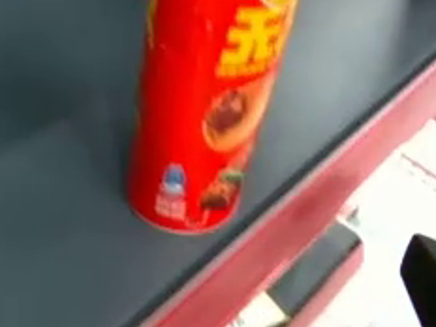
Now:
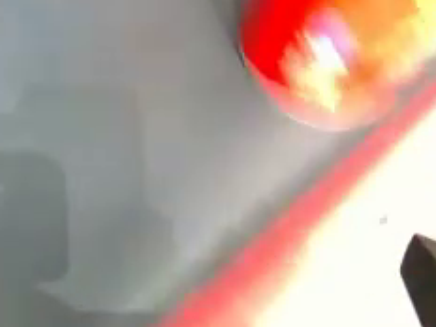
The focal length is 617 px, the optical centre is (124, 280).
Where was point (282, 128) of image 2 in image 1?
[165, 244]
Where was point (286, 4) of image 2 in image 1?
[151, 162]
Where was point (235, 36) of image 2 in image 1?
[123, 191]
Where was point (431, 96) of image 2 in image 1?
[266, 220]
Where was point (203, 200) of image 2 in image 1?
[113, 291]
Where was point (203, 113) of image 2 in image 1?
[110, 239]
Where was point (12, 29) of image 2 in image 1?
out of view
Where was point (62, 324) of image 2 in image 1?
out of view
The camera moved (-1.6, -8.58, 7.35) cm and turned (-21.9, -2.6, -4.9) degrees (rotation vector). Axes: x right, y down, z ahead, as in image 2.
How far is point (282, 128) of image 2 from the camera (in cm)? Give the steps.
Same point in image 1: (165, 244)
Lens distortion: small
Without the rotation = (165, 244) rotated by (21.9, 2.6, 4.9) degrees = (213, -6)
Parallax in y = -6 - 128 = -134 px
Pixels from centre = -6 - 280 = -286 px
Depth = (focal length * move down - pixels from centre * move ahead) / parallax = (617 * (-8.58) - (-286) * 7.35) / (-134) = (-5293.86 - (-2102.1)) / (-134) = -3191.76 / (-134) = 23.8 cm
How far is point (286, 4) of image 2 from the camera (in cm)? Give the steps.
Same point in image 1: (151, 162)
Lens distortion: small
Without the rotation = (151, 162) rotated by (21.9, 2.6, 4.9) degrees = (209, -112)
Parallax in y = -112 - 4 = -116 px
Pixels from centre = -112 - 280 = -392 px
Depth = (focal length * move down - pixels from centre * move ahead) / parallax = (617 * (-8.58) - (-392) * 7.35) / (-116) = (-5293.86 - (-2881.2)) / (-116) = -2412.66 / (-116) = 20.8 cm
